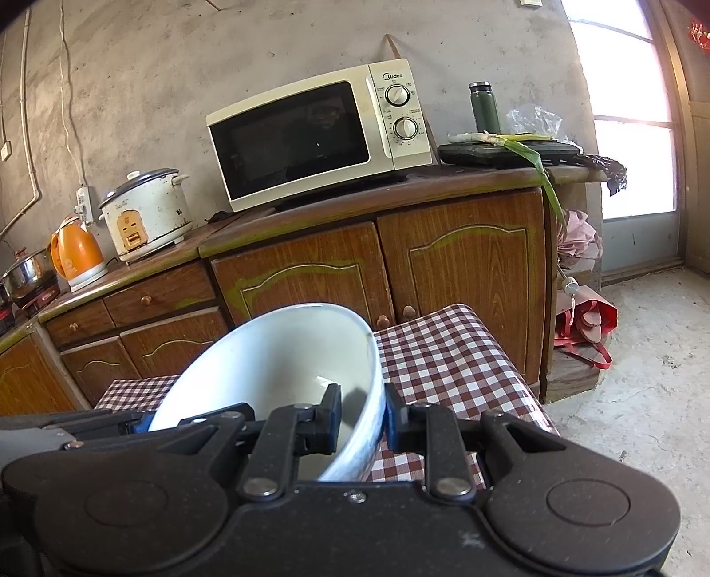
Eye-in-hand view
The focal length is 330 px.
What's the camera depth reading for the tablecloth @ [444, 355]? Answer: about 53.2 cm
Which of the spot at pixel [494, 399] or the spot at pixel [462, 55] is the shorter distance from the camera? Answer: the spot at pixel [494, 399]
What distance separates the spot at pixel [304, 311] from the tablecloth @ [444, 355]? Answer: about 41.4 cm
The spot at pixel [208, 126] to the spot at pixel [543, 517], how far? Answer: about 80.0 cm
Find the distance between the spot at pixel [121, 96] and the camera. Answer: about 85.1 cm
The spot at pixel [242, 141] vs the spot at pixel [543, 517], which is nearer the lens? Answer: the spot at pixel [543, 517]
